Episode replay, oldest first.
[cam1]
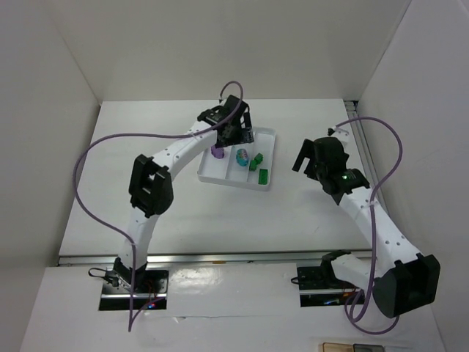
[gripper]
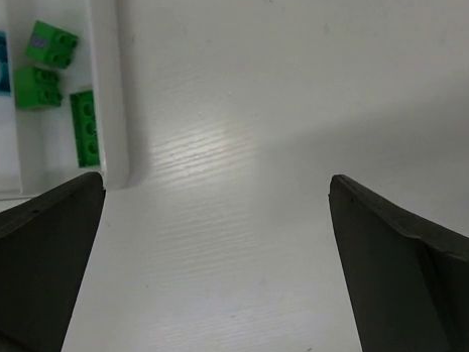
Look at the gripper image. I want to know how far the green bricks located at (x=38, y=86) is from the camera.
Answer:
Its depth is about 32.1 centimetres.
